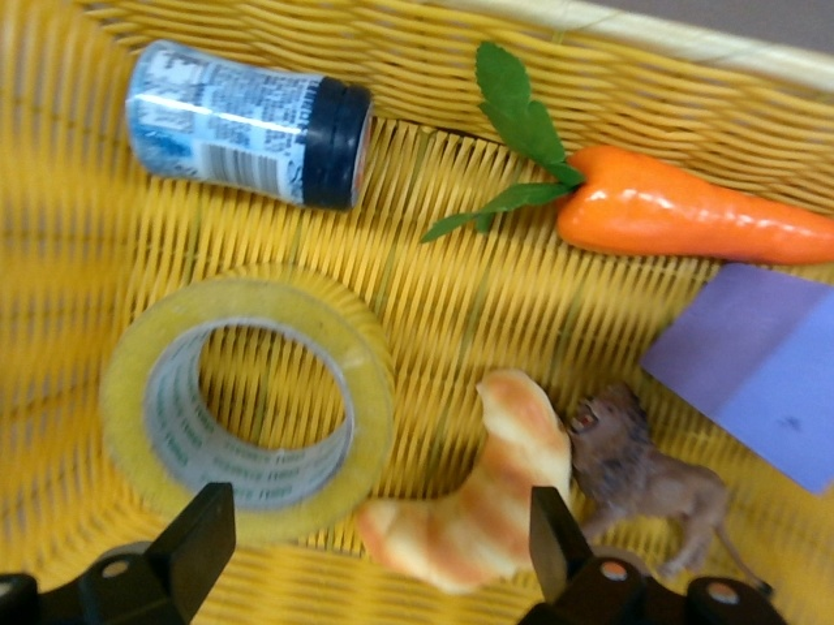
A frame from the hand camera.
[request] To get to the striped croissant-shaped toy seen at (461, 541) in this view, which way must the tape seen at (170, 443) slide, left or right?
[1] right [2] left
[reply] [1] right
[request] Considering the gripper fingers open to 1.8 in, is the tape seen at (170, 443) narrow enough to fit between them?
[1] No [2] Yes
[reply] [1] No
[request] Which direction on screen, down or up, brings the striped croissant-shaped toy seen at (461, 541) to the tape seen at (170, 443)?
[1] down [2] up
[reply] [2] up
